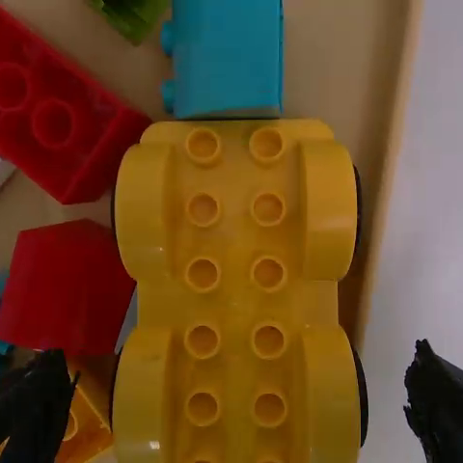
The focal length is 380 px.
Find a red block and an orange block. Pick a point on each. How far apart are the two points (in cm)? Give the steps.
Red block: pixel (67, 284), depth: about 9.7 cm
Orange block: pixel (89, 420), depth: about 11.1 cm
Difference in the image plane: about 4.2 cm
Depth difference = 11.1 - 9.7 = 1.4 cm
Straight-line distance = sqrt(difference in the image plane^2 + depth difference^2) = sqrt(4.2^2 + 1.4^2) = 4.4 cm
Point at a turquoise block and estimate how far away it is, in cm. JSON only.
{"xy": [224, 58], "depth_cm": 8.7}
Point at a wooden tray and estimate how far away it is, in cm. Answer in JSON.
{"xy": [387, 184], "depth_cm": 10.7}
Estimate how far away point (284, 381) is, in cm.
8.9
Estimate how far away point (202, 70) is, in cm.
9.0
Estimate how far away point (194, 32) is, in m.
0.090
